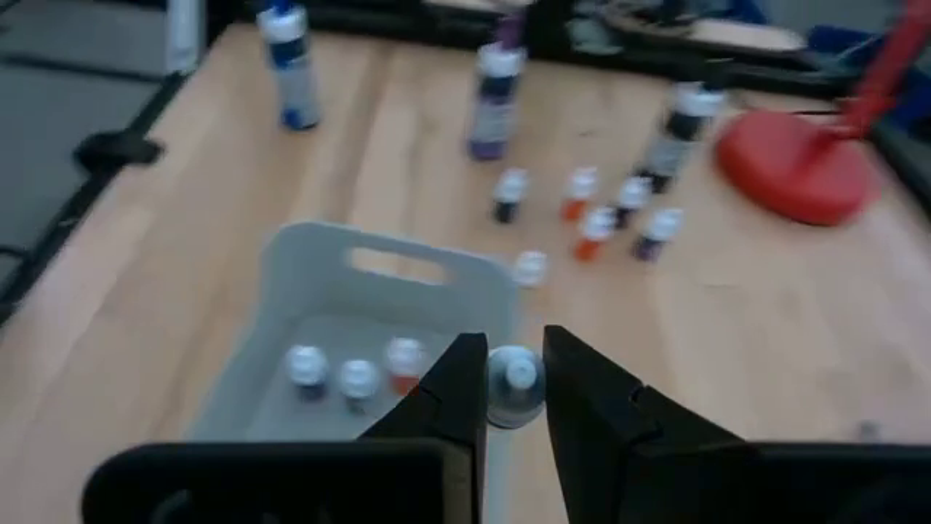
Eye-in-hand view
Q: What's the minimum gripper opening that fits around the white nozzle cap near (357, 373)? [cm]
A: 2.1 cm.
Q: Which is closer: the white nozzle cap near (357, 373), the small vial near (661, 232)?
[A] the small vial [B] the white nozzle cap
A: [B] the white nozzle cap
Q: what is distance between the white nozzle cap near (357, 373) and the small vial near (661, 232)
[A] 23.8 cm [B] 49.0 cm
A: [A] 23.8 cm
